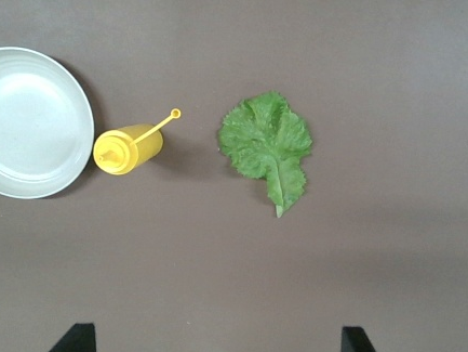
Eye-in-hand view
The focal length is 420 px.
Operator: In 'from the camera, the green lettuce leaf is on the ___ of the yellow squeeze bottle at [123, 148]', which option is correct, right or left?
A. left
B. right
Robot: B.
Operator: To drag a cursor across this photo from the yellow squeeze bottle at [123, 148] to the green lettuce leaf, which way would you move the mouse, right or left?
A. left
B. right
Robot: B.
